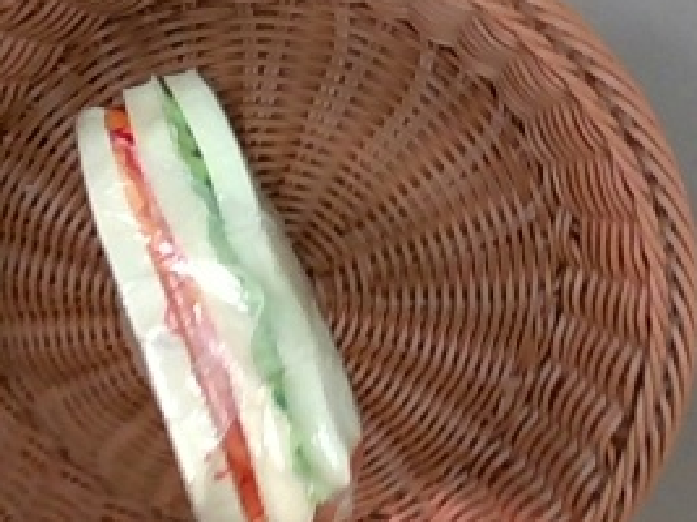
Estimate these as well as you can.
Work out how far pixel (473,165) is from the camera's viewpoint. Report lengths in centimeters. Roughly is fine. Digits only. 36
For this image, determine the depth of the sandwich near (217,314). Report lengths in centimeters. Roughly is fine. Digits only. 30
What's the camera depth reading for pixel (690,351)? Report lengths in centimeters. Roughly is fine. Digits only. 34
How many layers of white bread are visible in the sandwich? Three layers
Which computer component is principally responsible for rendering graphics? The graphics processing unit (GPU)
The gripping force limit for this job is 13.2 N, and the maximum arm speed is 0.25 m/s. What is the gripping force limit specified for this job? 13.2 N
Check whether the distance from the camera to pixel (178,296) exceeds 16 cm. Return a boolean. true
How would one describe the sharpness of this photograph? The photograph is somewhat soft and lacks fine detail.
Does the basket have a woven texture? Yes, the basket has a woven texture.
